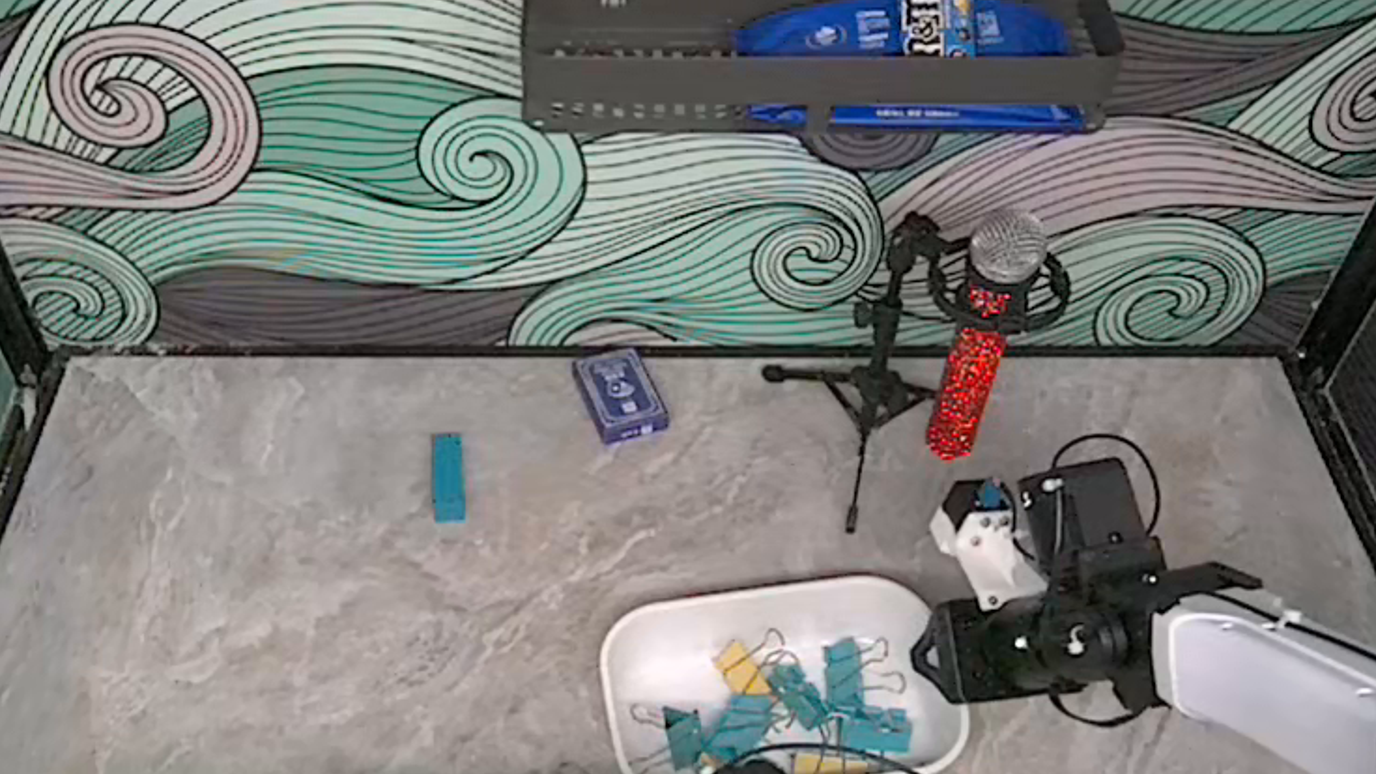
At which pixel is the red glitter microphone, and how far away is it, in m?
(1006, 257), 0.922 m
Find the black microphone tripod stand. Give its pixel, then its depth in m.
(924, 272), 0.980 m
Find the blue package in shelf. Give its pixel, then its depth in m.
(840, 25), 0.947 m
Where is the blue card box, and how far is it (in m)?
(623, 401), 1.183 m
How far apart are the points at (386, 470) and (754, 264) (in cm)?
37.3
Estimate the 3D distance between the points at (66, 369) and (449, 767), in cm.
55.5
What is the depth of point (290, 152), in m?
1.125
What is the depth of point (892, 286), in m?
1.038
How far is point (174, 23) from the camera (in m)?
1.032
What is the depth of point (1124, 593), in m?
0.713
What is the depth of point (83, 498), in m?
1.138
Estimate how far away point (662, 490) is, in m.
1.142
